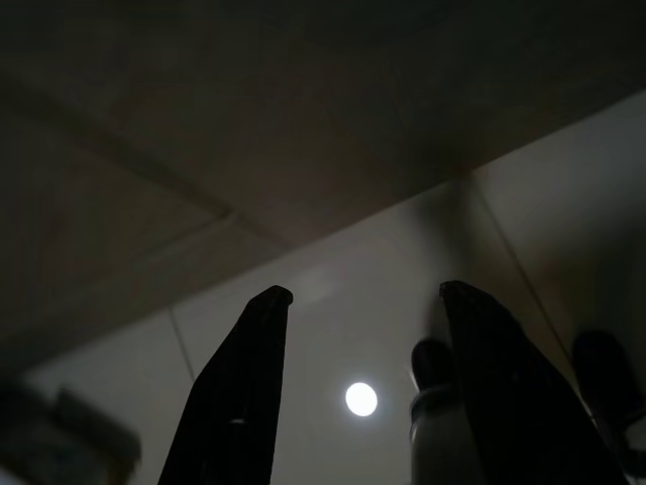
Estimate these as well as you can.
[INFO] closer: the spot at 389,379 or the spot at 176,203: the spot at 176,203
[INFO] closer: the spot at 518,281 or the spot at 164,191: the spot at 164,191
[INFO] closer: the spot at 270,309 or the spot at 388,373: the spot at 270,309
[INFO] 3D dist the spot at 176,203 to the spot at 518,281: 51cm
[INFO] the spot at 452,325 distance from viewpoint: 10cm
